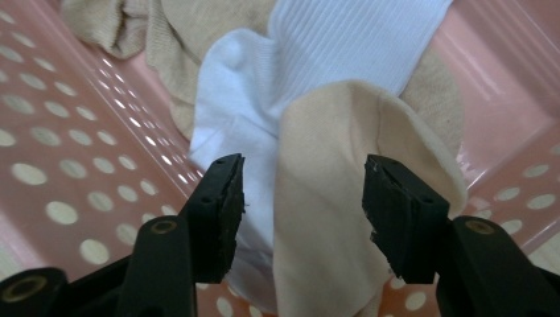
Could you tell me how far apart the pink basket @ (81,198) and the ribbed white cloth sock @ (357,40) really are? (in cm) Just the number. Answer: 12.7
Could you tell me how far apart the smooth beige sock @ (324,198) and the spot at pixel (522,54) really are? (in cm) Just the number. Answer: 12.3
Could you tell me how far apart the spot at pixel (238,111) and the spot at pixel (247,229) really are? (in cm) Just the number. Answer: 5.7
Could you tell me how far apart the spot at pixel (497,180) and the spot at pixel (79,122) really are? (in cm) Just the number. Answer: 19.2
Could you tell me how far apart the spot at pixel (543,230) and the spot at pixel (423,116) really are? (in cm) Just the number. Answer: 6.2
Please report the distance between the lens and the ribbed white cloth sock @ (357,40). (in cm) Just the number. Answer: 13.1
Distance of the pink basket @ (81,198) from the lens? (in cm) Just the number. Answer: 9.4
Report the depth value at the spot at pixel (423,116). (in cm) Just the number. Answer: 13.6
